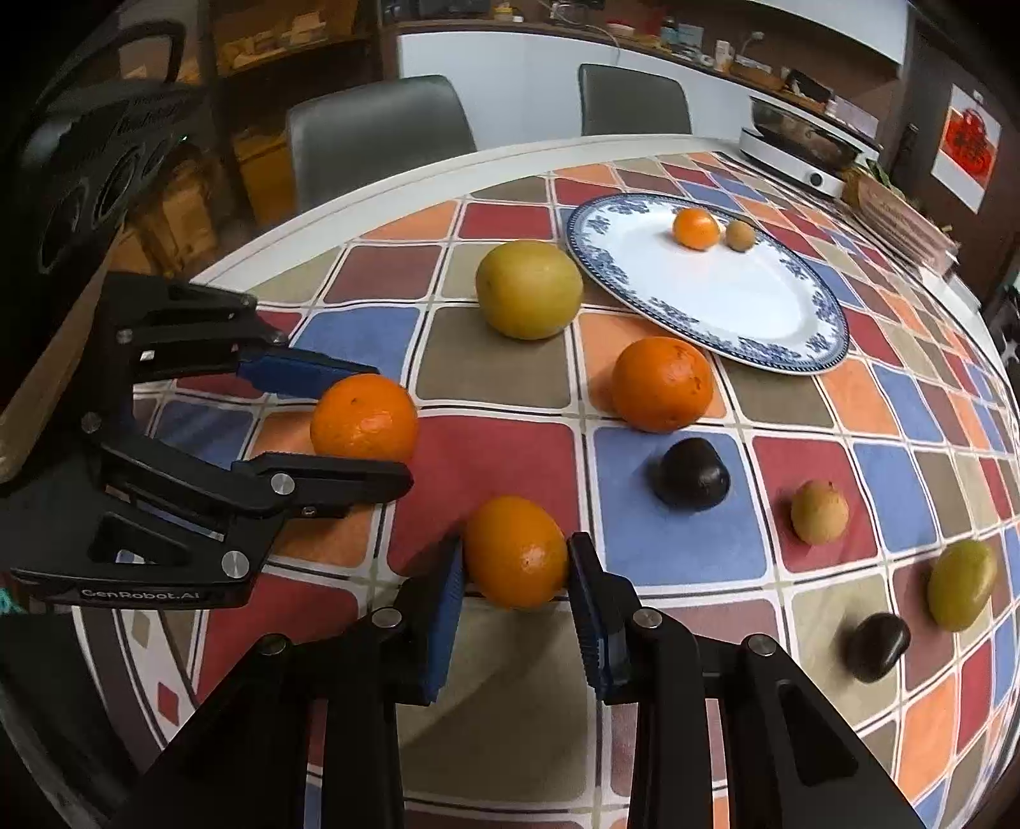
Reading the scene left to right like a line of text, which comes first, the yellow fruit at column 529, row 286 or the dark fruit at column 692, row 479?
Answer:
the yellow fruit
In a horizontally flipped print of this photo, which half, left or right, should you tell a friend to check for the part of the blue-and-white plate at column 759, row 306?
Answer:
left
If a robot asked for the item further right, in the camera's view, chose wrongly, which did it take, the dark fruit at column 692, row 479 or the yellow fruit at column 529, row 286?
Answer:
the yellow fruit
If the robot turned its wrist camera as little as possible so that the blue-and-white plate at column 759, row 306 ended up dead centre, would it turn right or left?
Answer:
right
